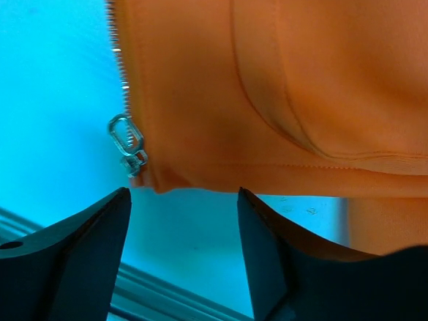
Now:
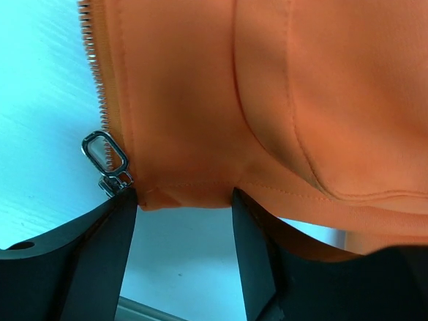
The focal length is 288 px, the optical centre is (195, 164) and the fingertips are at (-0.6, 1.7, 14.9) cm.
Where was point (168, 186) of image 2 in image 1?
[181, 164]
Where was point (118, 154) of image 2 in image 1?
[136, 136]
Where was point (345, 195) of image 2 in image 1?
[335, 153]
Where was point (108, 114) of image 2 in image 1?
[129, 101]
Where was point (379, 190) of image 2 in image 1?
[368, 151]
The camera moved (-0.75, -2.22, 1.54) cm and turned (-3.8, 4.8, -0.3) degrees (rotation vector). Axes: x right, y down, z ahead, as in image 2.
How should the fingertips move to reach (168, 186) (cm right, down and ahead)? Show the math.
Same point in image 1: (181, 164)
Lens distortion: small
Without the rotation = (181, 164) rotated by (3.8, -4.8, 0.3) degrees = (157, 145)
Shift in y = 145 − 186 = -41 px
Pixels from centre = 145 − 164 = -19 px
Depth = (focal length × move down − pixels from centre × move ahead) / shift = (288 × (-2.22) − (-19) × 1.54) / (-41) = (-639.36 − (-29.26)) / (-41) = -610.1 / (-41) = 14.9 cm
Right of the camera = (x − centre x) × depth / focal length = (168 − 195) × 14.9 / 288 = -1.4 cm
Down from the camera = (y − centre y) × depth / focal length = (186 − 164) × 14.9 / 288 = 1.1 cm
From the fingertips = (right, down, depth) − fingertips = (-1.4, 1.1, 14.9) − (-0.6, 1.7, 14.9) = (-0.8, -0.6, 0.0) cm
Would closing now pinch that exact spot? yes
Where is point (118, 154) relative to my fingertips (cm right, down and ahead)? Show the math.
Same point in image 1: (136, 136)
Lens distortion: small
Without the rotation = (136, 136) rotated by (3.8, -4.8, 0.3) degrees = (110, 115)
Shift in y = 115 − 154 = -39 px
Pixels from centre = 115 − 164 = -49 px
Depth = (focal length × move down − pixels from centre × move ahead) / shift = (288 × (-2.22) − (-49) × 1.54) / (-39) = (-639.36 − (-75.46)) / (-39) = -563.9 / (-39) = 14.5 cm
Right of the camera = (x − centre x) × depth / focal length = (118 − 195) × 14.5 / 288 = -3.9 cm
Down from the camera = (y − centre y) × depth / focal length = (154 − 164) × 14.5 / 288 = -0.5 cm
From the fingertips = (right, down, depth) − fingertips = (-3.9, -0.5, 14.5) − (-0.6, 1.7, 14.9) = (-3.3, -2.2, -0.4) cm
Would closing now pinch that exact spot? maybe
